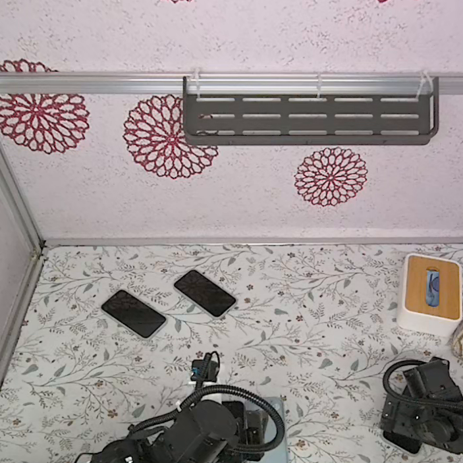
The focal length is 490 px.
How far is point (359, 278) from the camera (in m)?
1.169
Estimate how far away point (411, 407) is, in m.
0.843
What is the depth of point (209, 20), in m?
0.867
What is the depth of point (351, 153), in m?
1.099
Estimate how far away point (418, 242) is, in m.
1.246
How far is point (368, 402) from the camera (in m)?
0.964
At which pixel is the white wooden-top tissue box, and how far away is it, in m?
(433, 286), 1.105 m
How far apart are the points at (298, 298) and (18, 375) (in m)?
0.617
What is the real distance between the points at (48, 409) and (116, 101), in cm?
62.7
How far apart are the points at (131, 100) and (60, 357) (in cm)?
55.0
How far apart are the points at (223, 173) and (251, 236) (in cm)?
20.4
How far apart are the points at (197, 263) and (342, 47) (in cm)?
56.2
